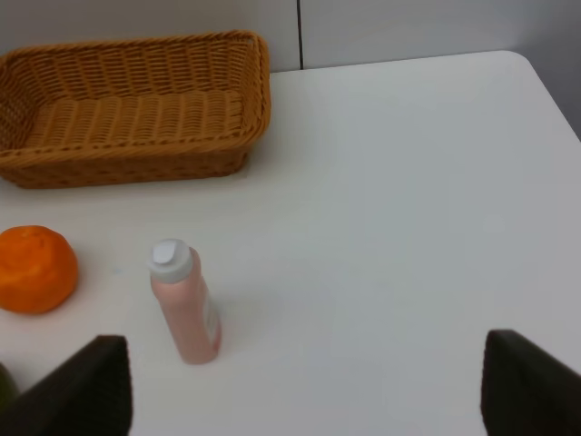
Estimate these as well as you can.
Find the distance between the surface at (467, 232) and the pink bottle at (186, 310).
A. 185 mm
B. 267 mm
B

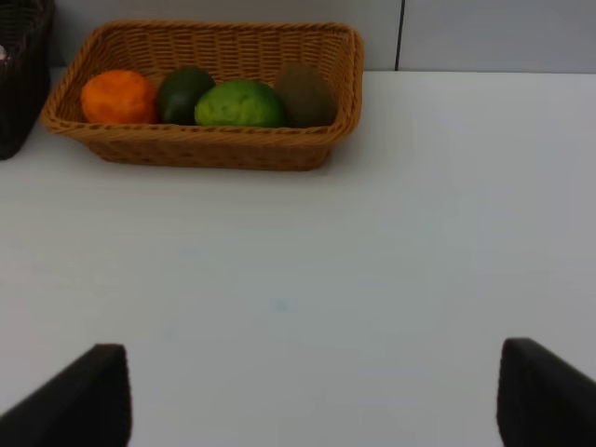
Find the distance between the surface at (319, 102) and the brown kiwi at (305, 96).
15 mm

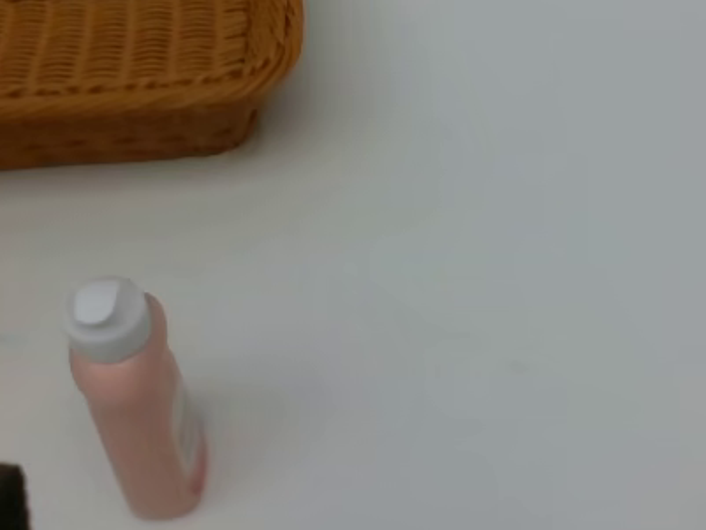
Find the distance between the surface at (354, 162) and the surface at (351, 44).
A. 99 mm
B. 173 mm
A

